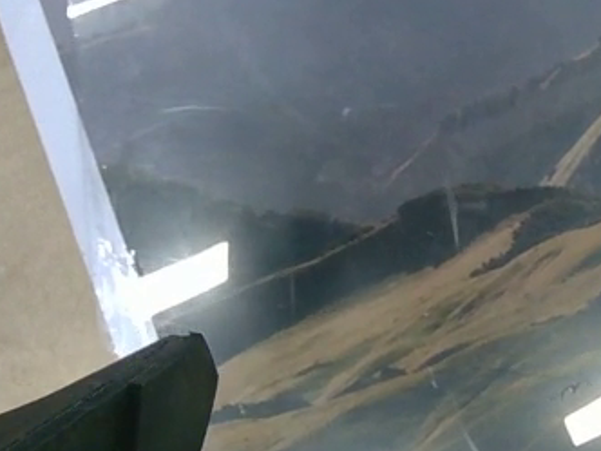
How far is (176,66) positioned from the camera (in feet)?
0.799

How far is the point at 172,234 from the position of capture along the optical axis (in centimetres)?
25.0

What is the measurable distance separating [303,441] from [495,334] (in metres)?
0.070

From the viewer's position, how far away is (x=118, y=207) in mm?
250

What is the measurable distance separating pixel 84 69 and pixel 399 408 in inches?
5.53

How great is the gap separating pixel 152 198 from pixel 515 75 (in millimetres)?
117

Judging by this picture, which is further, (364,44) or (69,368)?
(69,368)

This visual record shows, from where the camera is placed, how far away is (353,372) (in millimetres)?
249

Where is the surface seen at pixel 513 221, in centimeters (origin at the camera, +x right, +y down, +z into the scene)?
(6.7, -0.1, 23.9)

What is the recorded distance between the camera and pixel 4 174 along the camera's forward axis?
25.3cm

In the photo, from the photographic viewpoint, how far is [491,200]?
0.783 feet

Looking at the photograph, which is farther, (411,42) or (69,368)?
(69,368)

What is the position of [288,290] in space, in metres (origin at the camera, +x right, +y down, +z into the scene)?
(-0.002, 0.020, 0.248)

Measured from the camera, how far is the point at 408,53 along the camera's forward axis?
236mm

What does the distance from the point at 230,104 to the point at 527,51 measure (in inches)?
3.62

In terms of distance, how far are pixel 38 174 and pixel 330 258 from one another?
89 mm

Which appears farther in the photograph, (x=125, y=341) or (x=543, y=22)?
(x=125, y=341)

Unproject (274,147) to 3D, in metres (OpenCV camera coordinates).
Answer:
(-0.007, -0.024, 0.244)

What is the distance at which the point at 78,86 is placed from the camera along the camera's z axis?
0.247 meters

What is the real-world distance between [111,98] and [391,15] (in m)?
0.087

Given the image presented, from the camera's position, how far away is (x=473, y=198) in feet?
0.785
